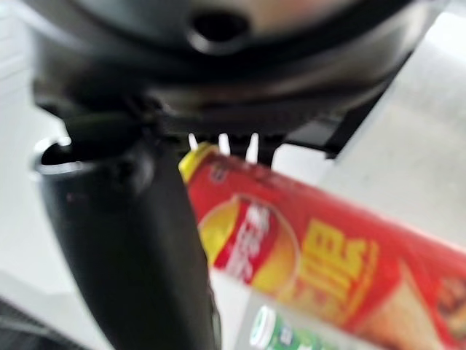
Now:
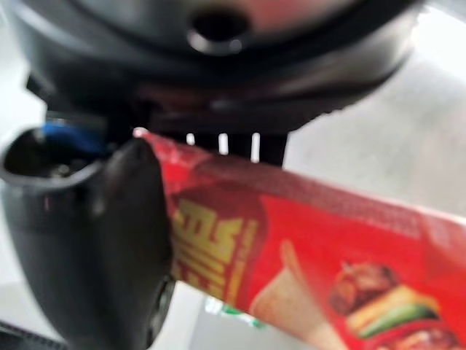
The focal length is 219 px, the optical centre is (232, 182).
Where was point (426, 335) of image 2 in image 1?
out of view
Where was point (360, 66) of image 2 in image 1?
on the gripper
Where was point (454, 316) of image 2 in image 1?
out of view
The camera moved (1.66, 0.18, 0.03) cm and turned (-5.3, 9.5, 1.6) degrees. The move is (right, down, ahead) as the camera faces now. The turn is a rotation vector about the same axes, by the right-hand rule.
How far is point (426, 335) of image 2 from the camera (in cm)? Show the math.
Match in image 1: out of view, so can't triangulate
Depth by eye ≈ 7.5 cm
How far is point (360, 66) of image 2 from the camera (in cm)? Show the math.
Match in image 1: it moves with the camera, so can't triangulate
Depth by eye ≈ 5.3 cm
